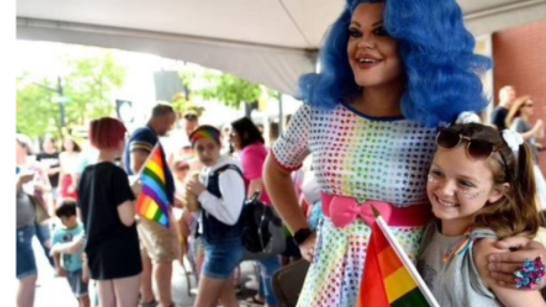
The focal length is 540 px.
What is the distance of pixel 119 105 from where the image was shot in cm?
685

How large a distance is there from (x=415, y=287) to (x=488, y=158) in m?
0.33

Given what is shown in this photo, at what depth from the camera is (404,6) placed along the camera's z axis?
128cm

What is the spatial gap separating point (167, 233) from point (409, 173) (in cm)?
391

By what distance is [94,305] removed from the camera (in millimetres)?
3990

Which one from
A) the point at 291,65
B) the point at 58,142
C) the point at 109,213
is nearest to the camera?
the point at 109,213

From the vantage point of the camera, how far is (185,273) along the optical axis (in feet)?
19.6

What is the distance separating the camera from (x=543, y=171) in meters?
11.6

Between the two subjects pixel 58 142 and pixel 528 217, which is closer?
pixel 528 217

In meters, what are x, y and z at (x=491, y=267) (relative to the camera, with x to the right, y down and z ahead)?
(0.47, 0.24, 1.12)

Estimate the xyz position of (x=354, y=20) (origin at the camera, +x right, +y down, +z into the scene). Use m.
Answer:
(0.21, -0.35, 1.42)

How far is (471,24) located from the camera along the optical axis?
14.6ft

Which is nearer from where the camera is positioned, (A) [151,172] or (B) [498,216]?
(B) [498,216]

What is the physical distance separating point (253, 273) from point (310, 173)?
9.00ft

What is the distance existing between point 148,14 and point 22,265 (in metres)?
2.30

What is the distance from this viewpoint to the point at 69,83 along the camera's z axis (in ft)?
84.5

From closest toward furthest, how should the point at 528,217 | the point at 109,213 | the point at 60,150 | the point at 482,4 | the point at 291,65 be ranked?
the point at 528,217 → the point at 109,213 → the point at 482,4 → the point at 291,65 → the point at 60,150

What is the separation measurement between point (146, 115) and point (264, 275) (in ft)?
7.22

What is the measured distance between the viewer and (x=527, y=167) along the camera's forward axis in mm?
1251

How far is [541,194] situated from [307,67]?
395cm

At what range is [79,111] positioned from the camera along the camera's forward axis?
26293 mm

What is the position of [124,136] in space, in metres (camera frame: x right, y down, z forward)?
(-1.00, -0.11, 3.66)

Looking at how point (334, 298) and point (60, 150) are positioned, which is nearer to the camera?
point (334, 298)
